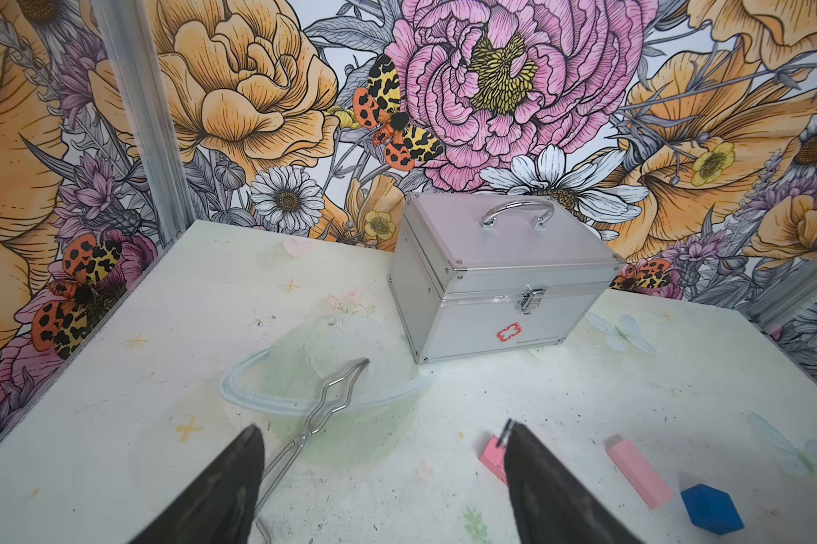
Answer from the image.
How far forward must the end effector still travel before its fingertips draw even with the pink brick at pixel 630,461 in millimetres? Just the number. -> 165
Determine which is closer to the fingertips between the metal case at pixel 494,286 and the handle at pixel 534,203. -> metal case
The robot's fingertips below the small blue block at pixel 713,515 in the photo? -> no
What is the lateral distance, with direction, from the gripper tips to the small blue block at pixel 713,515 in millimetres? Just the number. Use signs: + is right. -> 340
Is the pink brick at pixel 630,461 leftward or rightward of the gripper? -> right
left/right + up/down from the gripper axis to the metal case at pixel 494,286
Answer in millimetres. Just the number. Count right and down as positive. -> [127, 89]
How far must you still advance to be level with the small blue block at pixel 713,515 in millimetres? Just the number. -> 115
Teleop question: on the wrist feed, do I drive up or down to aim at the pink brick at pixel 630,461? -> down
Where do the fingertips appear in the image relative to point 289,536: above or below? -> above
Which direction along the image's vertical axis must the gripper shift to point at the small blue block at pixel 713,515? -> down
